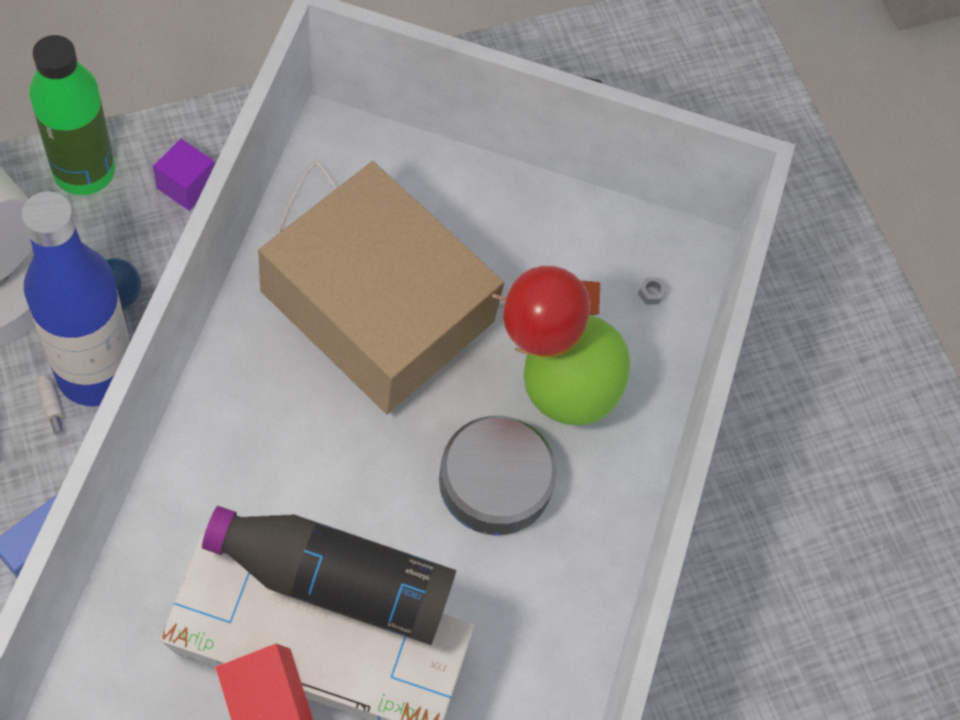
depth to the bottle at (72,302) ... 101.7 centimeters
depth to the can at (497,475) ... 111.7 centimeters
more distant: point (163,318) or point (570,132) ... point (570,132)
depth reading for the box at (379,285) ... 111.6 centimeters
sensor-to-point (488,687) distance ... 108.4 centimeters
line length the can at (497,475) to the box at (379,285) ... 16.3 centimeters
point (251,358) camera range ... 117.8 centimeters
